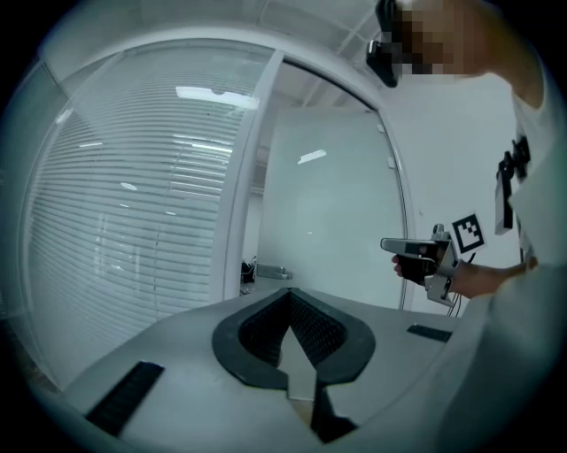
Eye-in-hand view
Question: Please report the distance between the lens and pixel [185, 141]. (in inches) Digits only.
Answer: 12.3

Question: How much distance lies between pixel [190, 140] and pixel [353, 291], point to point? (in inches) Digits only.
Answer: 31.3

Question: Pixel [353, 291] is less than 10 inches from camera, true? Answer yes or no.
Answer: no

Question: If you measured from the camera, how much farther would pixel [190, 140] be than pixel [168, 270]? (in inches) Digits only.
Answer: 1.7

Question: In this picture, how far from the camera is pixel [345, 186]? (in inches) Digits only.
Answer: 22.4

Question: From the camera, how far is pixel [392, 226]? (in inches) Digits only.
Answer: 23.6

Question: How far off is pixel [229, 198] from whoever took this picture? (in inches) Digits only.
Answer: 13.6

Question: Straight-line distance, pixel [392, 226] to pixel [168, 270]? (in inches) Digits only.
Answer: 36.9

